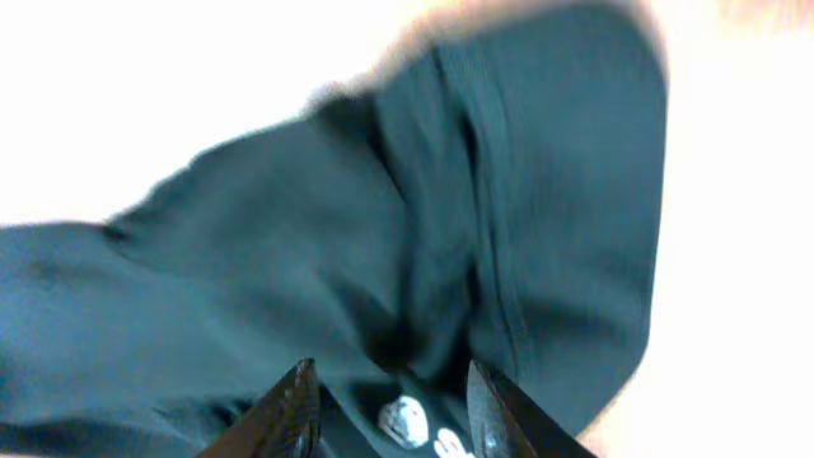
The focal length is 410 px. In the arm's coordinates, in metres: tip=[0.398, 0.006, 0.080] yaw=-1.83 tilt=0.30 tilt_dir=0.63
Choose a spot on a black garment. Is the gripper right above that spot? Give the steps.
Black garment: pixel (416, 230)
Where the gripper would land: (450, 263)
Gap right in the image ≈ -0.015 m
Gap up in the image ≈ 0.014 m
Image right, in the arm's axes = (cos(yaw), sin(yaw)) = (cos(-1.83), sin(-1.83)) = (-0.256, -0.967)
Image up, in the arm's axes = (-sin(yaw), cos(yaw)) = (0.967, -0.256)
Move = gap right × image right + gap up × image up = -0.015 × (-0.256, -0.967) + 0.014 × (0.967, -0.256) = (0.017, 0.011) m
Goal = tip + move = (0.398, 0.006) + (0.017, 0.011) = (0.415, 0.017) m
Length of the move = √(0.017² + 0.011²) = 0.02025 m
Lined up (within 0.02 m)? 0.02025 ≥ 0.02, so no
